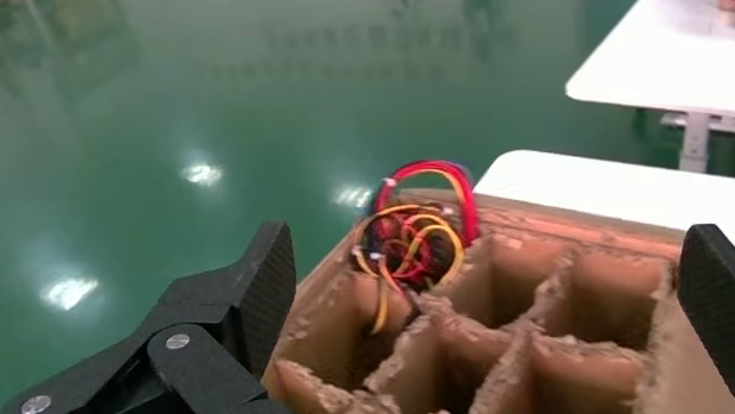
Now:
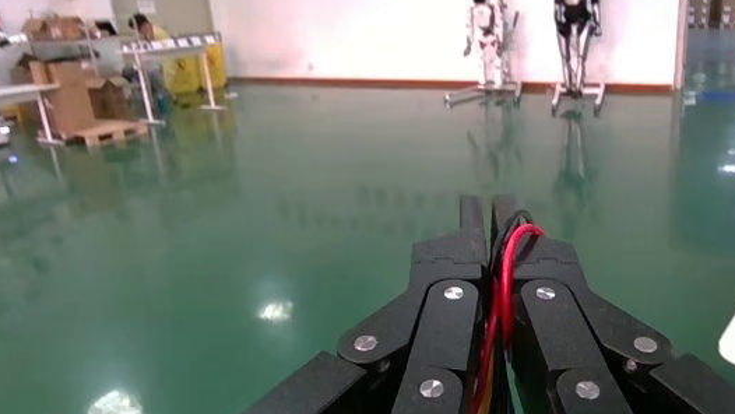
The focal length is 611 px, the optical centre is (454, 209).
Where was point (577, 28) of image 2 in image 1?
out of view
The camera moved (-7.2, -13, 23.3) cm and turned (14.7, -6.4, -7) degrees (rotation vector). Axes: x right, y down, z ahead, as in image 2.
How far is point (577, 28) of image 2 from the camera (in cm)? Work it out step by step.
In image 1: out of view, so can't triangulate
Depth by eye ≈ 661.9 cm
